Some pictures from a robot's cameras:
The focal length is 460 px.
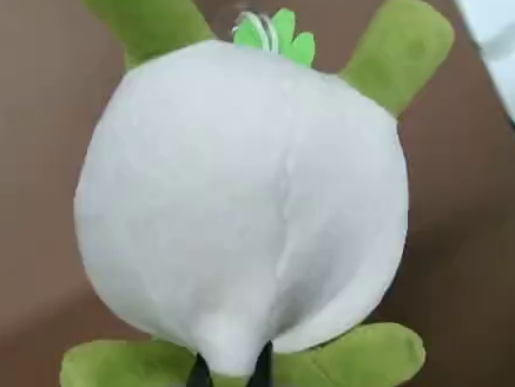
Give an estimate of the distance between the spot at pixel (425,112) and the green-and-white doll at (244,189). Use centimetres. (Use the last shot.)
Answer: 37.5 cm.
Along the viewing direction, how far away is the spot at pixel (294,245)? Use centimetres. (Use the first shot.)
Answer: 12.7 cm.
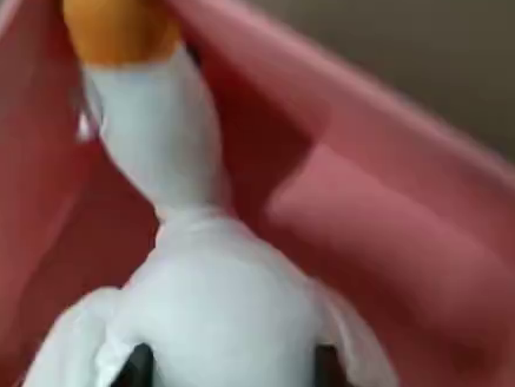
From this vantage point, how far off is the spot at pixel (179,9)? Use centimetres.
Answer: 15.7 cm.
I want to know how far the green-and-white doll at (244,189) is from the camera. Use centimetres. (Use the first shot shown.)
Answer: 12.0 cm.
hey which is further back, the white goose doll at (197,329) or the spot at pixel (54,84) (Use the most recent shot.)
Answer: The spot at pixel (54,84).
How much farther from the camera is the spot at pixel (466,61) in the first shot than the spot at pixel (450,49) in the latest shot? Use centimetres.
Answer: 22.5 cm.
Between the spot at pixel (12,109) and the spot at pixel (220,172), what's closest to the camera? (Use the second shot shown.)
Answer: The spot at pixel (12,109).
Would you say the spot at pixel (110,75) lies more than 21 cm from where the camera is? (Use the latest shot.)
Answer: No.
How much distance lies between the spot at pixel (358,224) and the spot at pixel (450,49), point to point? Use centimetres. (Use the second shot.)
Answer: 10.0 cm.
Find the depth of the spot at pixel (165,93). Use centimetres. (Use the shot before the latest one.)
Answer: 12.6 cm.
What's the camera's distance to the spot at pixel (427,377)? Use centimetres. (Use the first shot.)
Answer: 44.7 cm.
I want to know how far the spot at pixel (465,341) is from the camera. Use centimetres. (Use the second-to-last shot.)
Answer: 45.5 cm.
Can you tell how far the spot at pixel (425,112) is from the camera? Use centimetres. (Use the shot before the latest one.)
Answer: 44.6 cm.
